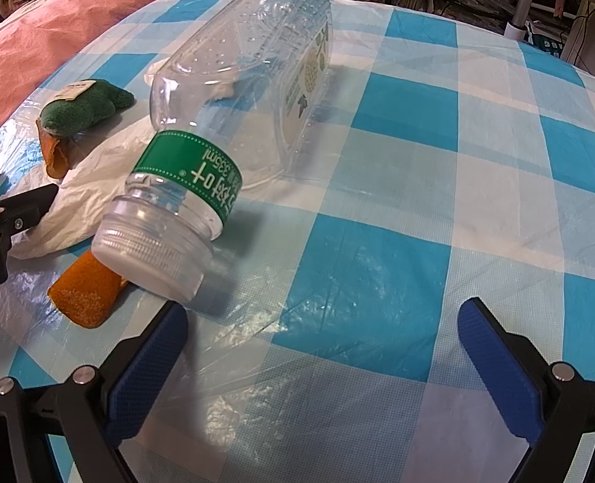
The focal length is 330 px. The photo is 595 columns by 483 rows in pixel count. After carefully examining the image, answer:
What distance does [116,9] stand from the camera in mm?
277

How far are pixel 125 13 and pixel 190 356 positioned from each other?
400 mm

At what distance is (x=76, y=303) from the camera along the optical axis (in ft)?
0.352

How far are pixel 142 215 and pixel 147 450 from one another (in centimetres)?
8.3

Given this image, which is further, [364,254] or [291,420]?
[364,254]

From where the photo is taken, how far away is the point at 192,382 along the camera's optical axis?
104 mm

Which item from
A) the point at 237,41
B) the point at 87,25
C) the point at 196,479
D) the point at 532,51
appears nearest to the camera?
the point at 196,479

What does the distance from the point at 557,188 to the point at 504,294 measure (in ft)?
0.241

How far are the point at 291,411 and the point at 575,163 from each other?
192mm

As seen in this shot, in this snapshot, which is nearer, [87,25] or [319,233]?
[319,233]

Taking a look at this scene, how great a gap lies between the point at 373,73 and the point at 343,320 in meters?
0.149

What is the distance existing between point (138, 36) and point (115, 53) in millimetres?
30

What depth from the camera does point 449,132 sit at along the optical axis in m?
0.150

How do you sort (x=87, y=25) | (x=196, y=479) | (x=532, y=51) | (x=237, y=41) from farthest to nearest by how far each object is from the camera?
(x=87, y=25)
(x=532, y=51)
(x=237, y=41)
(x=196, y=479)

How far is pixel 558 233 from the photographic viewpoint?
0.383 ft

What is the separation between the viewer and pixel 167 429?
3.76 inches

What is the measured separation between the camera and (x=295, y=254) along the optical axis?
125 millimetres

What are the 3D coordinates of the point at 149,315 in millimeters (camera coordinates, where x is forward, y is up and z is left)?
(117, -29, 58)

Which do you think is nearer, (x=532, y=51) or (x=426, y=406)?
(x=426, y=406)

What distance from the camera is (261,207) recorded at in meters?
0.136

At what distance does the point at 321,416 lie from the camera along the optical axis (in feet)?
0.316

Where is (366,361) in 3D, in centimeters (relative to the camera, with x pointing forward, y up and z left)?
(10.4, -4.1, -2.3)

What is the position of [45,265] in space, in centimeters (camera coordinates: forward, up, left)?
(13.0, -1.5, 12.8)
